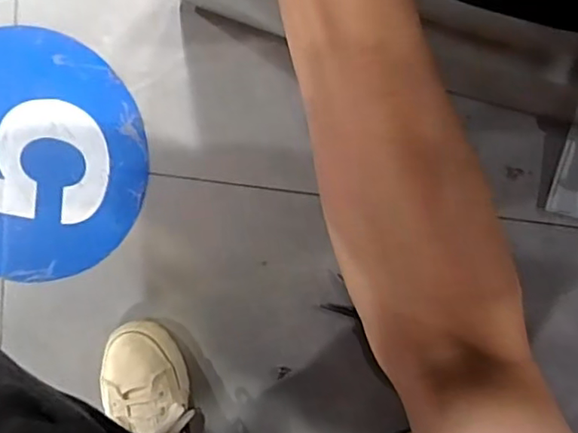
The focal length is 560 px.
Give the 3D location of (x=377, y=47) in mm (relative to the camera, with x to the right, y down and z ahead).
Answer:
(36, -68, 228)

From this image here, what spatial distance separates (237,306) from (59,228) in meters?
0.24

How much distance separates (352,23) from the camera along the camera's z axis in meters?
0.23

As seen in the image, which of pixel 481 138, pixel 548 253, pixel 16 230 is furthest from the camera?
pixel 16 230

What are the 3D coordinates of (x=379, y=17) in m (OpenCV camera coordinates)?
(0.036, -0.078, 0.222)

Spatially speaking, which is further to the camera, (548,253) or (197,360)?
(197,360)

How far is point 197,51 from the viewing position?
0.67 m

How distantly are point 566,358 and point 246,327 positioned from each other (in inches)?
14.71

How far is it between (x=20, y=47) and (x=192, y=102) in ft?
0.72

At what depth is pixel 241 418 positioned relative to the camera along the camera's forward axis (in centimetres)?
68.7

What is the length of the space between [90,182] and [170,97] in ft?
0.47

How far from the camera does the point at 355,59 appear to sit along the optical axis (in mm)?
232

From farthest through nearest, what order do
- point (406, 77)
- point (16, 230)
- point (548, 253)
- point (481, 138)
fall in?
point (16, 230), point (481, 138), point (548, 253), point (406, 77)

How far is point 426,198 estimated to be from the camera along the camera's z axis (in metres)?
0.24

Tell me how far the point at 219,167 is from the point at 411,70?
467mm

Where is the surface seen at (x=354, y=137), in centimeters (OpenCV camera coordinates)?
(2.9, -3.5, 24.8)

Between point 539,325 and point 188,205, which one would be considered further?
point 188,205

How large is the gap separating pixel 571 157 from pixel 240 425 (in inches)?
19.75

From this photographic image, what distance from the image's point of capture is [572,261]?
1.923ft

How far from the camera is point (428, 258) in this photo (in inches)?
9.88

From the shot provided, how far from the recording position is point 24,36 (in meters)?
0.72

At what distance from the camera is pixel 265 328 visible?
0.69 m

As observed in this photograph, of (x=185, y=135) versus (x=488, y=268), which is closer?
(x=488, y=268)
